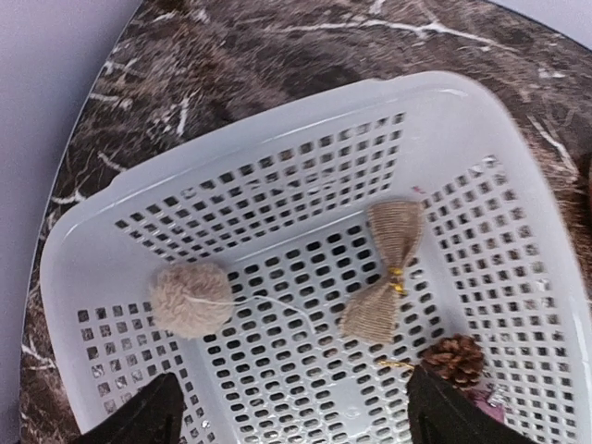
Question: Where would the brown pine cone located at (x=453, y=358) land, top or bottom, once the image is given a quarter-turn counterclockwise?
Answer: Top

Question: If paper is unrolled rightward across the image from beyond both, which of the burlap bow located at (x=375, y=312) or the beige pompom located at (x=191, y=298) vanishes under it second?
Answer: The burlap bow

Question: If someone blew on the brown pine cone located at (x=453, y=358) from the side facing the middle of the photo, which way would it drift in the image, left or right?
Answer: Right

Question: If you reflected this image in a mirror held along its side edge, would the reflection show the burlap bow located at (x=375, y=312) to the left or right of the beige pompom located at (x=191, y=298)?
Answer: Left

